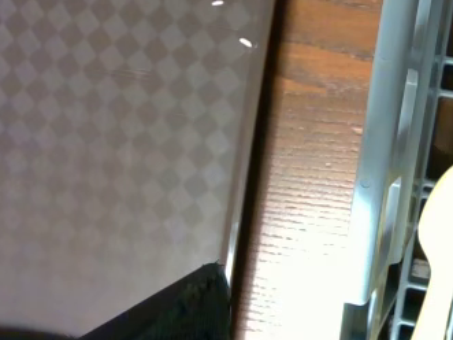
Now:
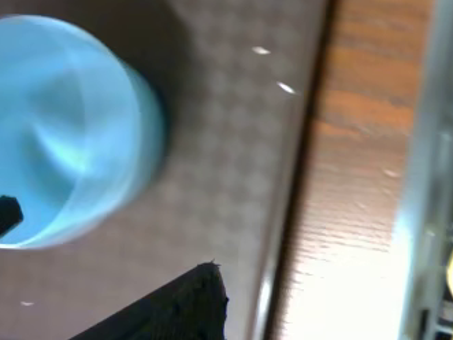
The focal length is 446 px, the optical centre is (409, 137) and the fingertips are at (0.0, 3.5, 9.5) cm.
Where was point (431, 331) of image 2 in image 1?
[402, 288]
